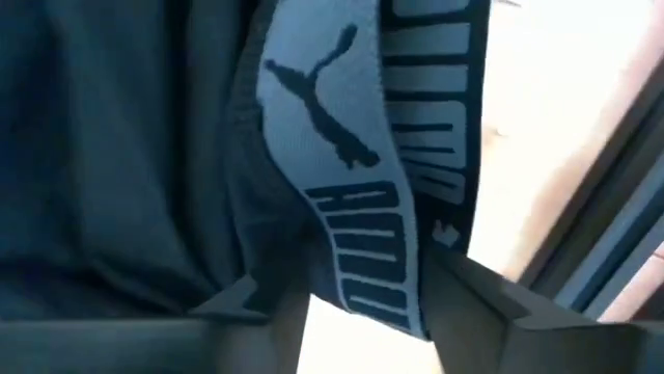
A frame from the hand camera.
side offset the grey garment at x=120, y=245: Left: 0.090 m.
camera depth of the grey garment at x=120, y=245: 0.124 m.
